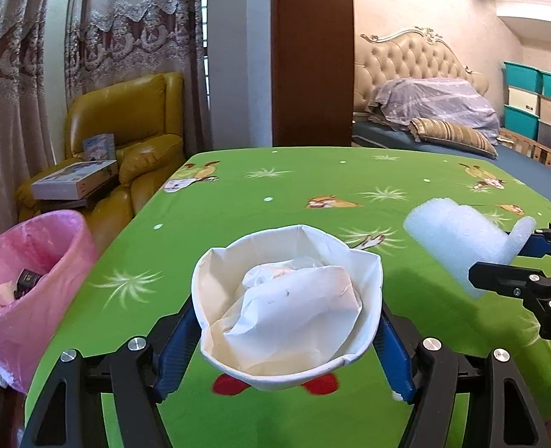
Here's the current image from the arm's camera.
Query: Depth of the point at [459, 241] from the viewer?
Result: 14.2 centimetres
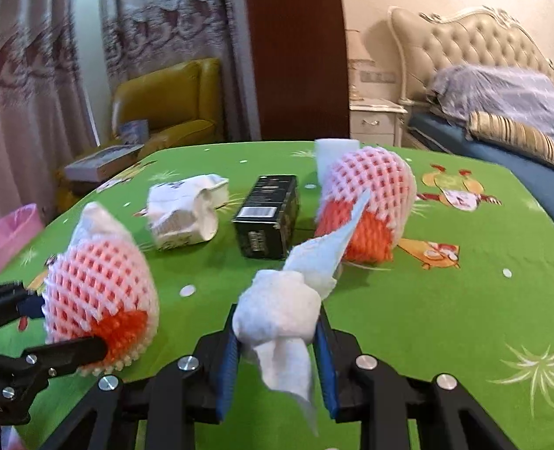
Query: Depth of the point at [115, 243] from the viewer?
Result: 14.5 centimetres
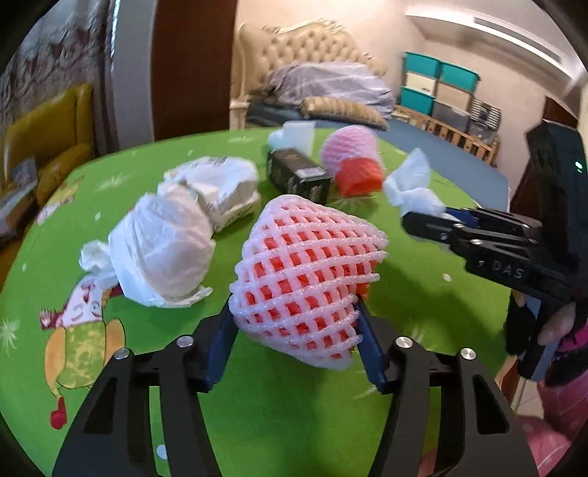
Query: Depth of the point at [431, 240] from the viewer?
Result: 14.6 centimetres
